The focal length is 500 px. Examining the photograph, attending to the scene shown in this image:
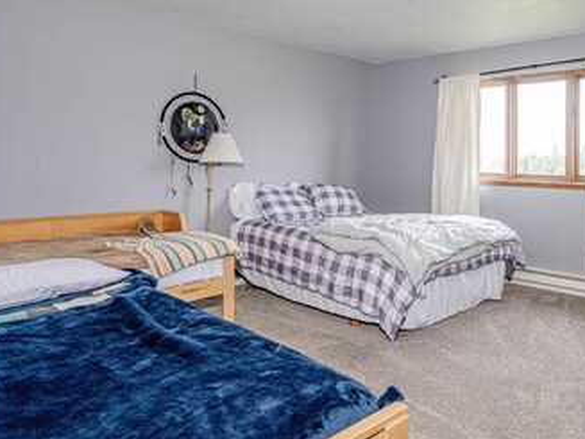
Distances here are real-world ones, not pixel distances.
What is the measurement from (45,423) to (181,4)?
3.38 m

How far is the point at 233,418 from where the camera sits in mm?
1353

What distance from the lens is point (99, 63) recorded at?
13.2ft

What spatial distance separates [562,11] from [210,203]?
3.43 metres

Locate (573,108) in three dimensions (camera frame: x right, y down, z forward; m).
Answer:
(2.64, -1.03, 4.20)

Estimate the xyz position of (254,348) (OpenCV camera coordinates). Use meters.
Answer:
(-0.11, 0.42, 1.77)

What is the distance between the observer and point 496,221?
176 inches

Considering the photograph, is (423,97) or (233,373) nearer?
(233,373)

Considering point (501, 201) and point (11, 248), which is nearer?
point (11, 248)

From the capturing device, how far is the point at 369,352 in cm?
324

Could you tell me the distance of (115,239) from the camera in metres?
3.73

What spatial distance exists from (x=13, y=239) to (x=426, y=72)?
4141 mm

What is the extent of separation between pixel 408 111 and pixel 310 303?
2.68 metres

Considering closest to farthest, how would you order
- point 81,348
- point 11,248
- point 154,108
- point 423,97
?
point 81,348 < point 11,248 < point 154,108 < point 423,97

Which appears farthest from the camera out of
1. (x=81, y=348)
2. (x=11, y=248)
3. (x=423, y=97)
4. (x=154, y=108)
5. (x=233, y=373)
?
(x=423, y=97)

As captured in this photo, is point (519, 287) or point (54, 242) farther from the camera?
point (519, 287)

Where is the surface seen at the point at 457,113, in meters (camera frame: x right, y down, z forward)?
(1.76, -1.12, 4.98)

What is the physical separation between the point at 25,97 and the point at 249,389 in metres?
3.16

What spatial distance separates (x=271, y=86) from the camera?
197 inches

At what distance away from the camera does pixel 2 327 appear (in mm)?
2122

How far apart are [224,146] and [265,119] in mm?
867

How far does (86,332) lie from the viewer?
206cm

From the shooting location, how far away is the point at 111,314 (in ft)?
7.35
